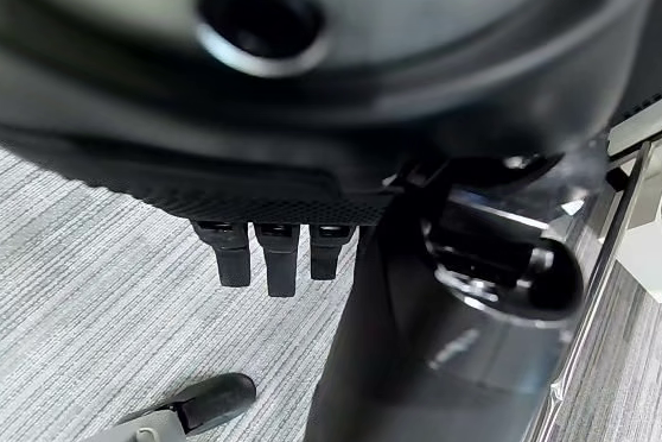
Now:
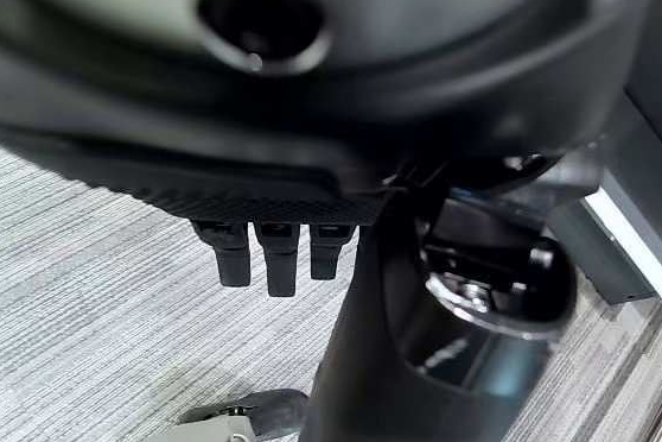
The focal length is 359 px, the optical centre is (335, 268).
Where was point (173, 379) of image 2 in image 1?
[99, 390]
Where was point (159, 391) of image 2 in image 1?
[85, 405]
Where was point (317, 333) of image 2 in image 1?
[248, 311]
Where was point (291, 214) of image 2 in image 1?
on the gripper
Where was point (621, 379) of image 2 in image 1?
hidden
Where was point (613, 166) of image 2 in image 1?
hidden
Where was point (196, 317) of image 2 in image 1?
[110, 322]
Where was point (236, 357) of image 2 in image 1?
[164, 353]
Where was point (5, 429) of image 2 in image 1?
out of view
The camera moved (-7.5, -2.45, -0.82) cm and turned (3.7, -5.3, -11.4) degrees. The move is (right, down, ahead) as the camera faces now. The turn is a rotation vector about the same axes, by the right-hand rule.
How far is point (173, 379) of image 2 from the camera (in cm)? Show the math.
Match in image 1: (99, 390)
Lens distortion: small
With the camera's turn undone = (99, 390) rotated by (-3.7, 5.3, 11.4) degrees = (119, 364)
Shift in x = 119 − 173 = -54 px
Pixels from centre = 119 − 335 = -216 px
Depth = (focal length × move right − pixels from centre × move ahead) ÷ shift = (359 × (-7.5) − (-216) × (-0.82)) ÷ (-54) = (-2692.5 − 177.12) ÷ (-54) = -2869.62 ÷ (-54) = 53.1 cm
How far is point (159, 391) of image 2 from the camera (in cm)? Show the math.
Match in image 1: (85, 405)
Lens distortion: small
With the camera's turn undone = (85, 405) rotated by (-3.7, 5.3, 11.4) degrees = (104, 375)
Shift in x = 104 − 159 = -55 px
Pixels from centre = 104 − 335 = -231 px
Depth = (focal length × move right − pixels from centre × move ahead) ÷ shift = (359 × (-7.5) − (-231) × (-0.82)) ÷ (-55) = (-2692.5 − 189.42) ÷ (-55) = -2881.92 ÷ (-55) = 52.4 cm
